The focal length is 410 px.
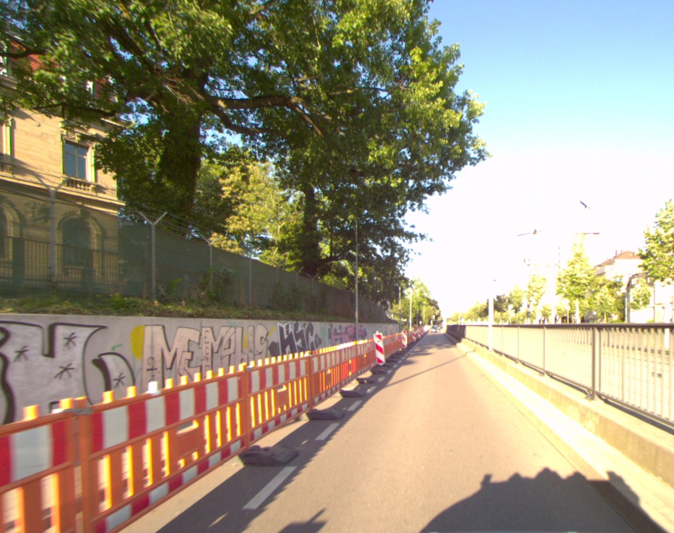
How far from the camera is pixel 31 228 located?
8.34 m

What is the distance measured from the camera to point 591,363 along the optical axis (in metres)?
4.56

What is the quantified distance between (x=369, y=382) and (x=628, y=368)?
315 inches

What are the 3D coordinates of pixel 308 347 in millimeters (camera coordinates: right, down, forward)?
(-924, 3125, 16034)

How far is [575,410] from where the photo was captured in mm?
4654

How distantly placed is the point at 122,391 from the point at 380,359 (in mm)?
8461

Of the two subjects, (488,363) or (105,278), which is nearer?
(105,278)

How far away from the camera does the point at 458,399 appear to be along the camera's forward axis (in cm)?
829

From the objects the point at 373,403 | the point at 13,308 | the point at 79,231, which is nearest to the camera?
the point at 13,308

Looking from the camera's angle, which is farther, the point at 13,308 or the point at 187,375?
the point at 187,375

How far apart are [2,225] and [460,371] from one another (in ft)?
38.3

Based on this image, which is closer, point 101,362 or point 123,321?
point 101,362

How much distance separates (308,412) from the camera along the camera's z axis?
22.4 ft

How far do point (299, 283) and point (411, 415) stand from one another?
1409cm

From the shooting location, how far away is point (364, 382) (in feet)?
36.1

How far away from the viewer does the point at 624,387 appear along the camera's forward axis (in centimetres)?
361

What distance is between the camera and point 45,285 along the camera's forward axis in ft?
27.7

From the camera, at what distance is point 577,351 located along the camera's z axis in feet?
16.4

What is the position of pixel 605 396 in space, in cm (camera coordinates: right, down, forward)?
(314, 149, 408)

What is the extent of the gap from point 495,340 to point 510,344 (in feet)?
10.2

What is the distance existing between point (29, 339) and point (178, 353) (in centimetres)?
288

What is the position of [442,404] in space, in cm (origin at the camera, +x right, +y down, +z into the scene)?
(216, 280, 784)

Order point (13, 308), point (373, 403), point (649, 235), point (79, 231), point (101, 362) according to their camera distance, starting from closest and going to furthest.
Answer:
point (101, 362)
point (13, 308)
point (373, 403)
point (79, 231)
point (649, 235)
